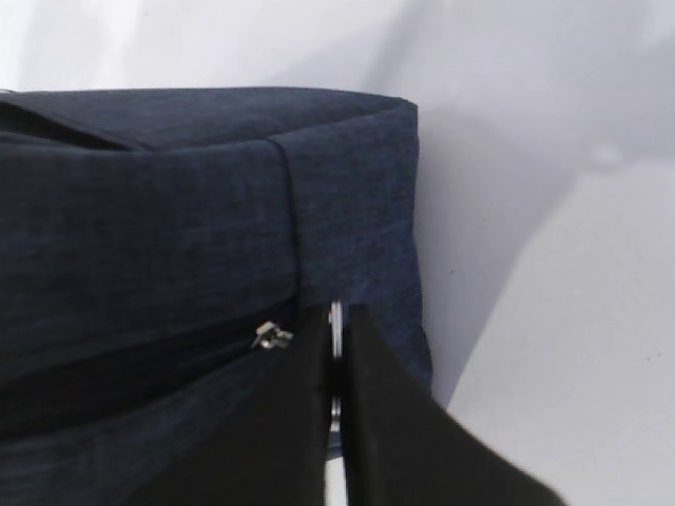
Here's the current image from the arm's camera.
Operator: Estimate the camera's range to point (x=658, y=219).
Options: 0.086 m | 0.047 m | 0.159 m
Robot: 0.159 m
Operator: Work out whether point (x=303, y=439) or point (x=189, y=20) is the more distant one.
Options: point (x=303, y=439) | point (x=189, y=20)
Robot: point (x=189, y=20)
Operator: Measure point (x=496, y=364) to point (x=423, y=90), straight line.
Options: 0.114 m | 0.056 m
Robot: 0.114 m
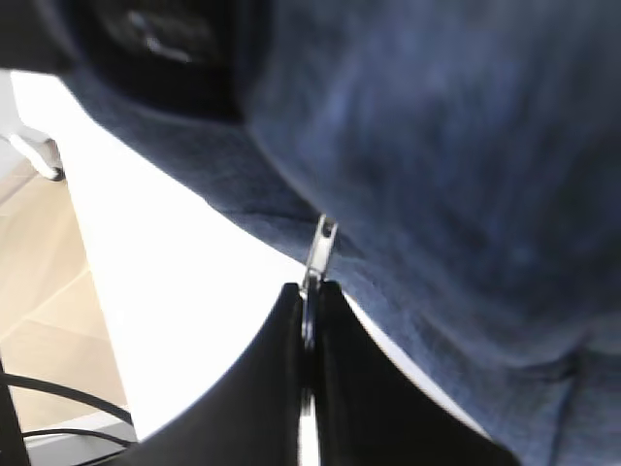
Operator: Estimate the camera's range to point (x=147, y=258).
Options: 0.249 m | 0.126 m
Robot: 0.249 m
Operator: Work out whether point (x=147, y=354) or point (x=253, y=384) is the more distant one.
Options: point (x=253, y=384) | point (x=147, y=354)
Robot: point (x=147, y=354)
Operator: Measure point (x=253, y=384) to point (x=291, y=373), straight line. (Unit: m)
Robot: 0.007 m
